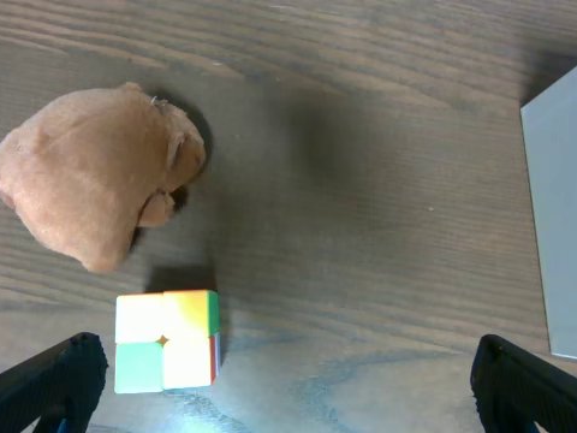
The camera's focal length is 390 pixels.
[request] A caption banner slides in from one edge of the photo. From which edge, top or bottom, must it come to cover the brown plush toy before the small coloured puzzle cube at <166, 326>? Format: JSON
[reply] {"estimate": "top"}
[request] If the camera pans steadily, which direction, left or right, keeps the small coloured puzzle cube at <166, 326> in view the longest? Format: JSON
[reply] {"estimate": "left"}
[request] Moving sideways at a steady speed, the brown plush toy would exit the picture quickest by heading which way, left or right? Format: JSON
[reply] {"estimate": "left"}
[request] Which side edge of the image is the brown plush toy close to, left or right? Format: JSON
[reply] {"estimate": "left"}
